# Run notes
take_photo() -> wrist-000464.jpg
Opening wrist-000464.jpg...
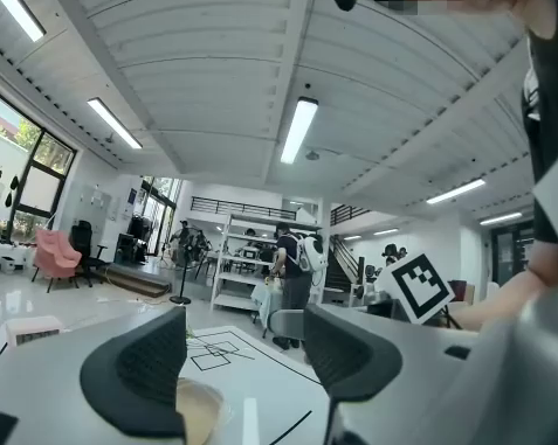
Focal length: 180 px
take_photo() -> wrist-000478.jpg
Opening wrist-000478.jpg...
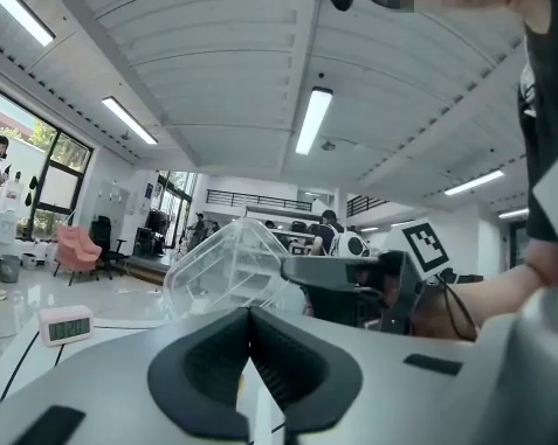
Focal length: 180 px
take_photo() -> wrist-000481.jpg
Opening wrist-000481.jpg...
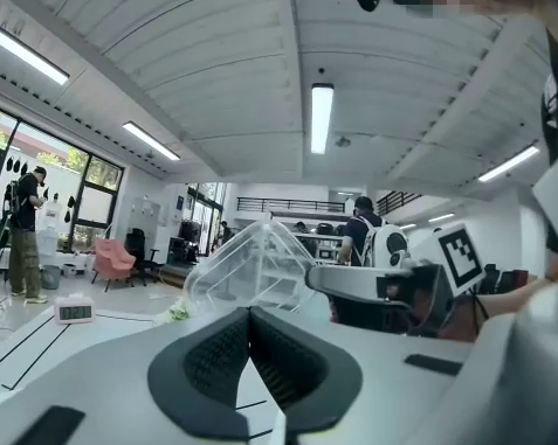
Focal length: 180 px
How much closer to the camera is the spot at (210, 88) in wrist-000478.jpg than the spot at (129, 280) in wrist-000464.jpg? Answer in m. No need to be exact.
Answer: 0.8m
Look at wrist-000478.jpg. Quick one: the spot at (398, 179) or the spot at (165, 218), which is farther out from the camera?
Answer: The spot at (165, 218)
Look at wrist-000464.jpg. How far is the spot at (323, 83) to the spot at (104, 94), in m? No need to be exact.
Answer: 2.9m
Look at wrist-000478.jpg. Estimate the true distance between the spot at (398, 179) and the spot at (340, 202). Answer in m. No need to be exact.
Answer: 1.4m
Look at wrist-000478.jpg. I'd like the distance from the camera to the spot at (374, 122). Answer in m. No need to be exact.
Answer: 2.2m
